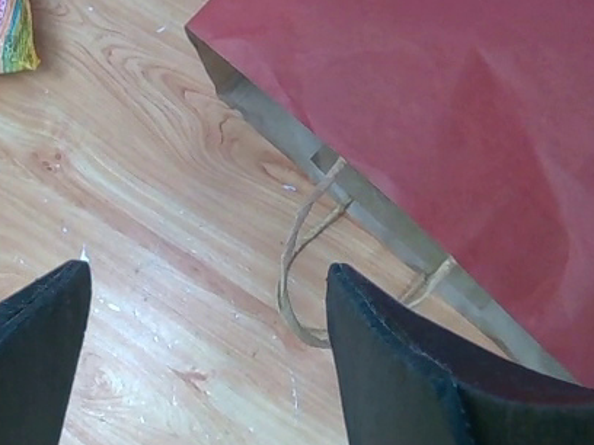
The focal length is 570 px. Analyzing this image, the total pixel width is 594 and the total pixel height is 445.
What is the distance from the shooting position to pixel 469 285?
0.385m

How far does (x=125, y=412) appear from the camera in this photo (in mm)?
383

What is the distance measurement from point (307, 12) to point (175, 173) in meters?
0.166

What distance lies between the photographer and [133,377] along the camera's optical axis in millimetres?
387

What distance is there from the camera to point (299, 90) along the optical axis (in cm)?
29.5

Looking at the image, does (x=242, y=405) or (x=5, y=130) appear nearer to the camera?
(x=242, y=405)

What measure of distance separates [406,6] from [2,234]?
1.063ft

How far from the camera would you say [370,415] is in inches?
4.27

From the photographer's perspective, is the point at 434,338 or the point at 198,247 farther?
the point at 198,247

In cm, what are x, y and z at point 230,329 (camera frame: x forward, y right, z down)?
(39.3, -4.7, 7.4)

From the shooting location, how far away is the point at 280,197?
0.409m

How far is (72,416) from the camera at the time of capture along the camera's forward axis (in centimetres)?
38.2

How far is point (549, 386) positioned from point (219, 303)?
1.092 feet

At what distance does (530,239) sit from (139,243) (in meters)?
0.256

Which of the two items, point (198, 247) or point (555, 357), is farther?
point (198, 247)

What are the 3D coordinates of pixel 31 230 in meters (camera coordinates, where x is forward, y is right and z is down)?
(0.407, -0.200, 0.006)

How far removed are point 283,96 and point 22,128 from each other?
243 mm

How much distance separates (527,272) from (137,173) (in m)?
0.270

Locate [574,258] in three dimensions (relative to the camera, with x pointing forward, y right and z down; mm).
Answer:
(281, 129, 16)

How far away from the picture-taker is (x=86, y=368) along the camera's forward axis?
388mm

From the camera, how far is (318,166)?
1.342 feet

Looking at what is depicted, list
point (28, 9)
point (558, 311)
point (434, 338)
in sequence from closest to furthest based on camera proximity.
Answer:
point (434, 338) < point (558, 311) < point (28, 9)

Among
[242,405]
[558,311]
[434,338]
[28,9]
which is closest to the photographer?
[434,338]
